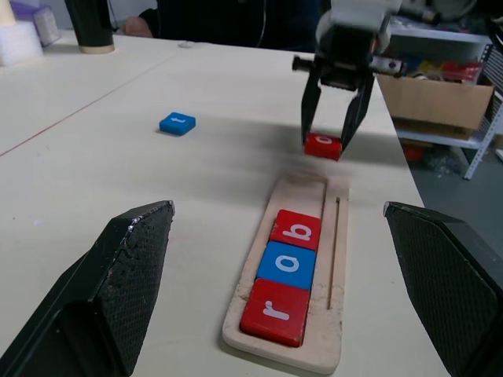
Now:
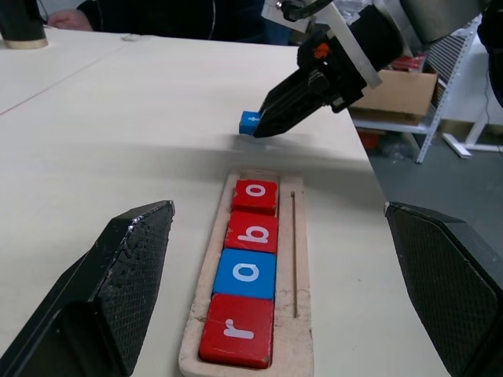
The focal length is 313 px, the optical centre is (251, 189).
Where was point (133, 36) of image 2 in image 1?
[188, 43]
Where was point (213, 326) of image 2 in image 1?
[254, 304]
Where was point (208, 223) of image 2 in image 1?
[253, 218]
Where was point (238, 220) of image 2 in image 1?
[284, 217]
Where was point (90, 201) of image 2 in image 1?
[150, 191]
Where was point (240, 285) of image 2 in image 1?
[281, 274]
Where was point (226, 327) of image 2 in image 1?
[265, 307]
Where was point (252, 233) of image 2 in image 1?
[296, 230]
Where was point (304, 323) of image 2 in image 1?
[336, 315]
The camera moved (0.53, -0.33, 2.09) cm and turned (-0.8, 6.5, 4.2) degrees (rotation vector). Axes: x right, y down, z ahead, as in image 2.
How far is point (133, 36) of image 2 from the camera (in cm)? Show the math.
In image 1: (188, 43)
Lens distortion: small
Without the rotation = (188, 43) rotated by (0.8, -6.5, -4.2) degrees = (138, 39)
Shift in x = 138 - 133 = 5 px, too small to triangulate
Depth ≈ 66.2 cm
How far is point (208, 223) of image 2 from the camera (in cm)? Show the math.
In image 1: (253, 218)
Lens distortion: small
Without the rotation = (253, 218) rotated by (0.8, -6.5, -4.2) degrees = (219, 215)
Shift in x = 219 - 208 = 11 px
Pixels from centre = 219 - 251 = -32 px
Depth = (focal length * move right - pixels from centre * move ahead) / shift = (313 * 0.53 - (-32) * 2.09) / 11 = (165.89 - (-66.88)) / 11 = 232.77 / 11 = 21.2 cm
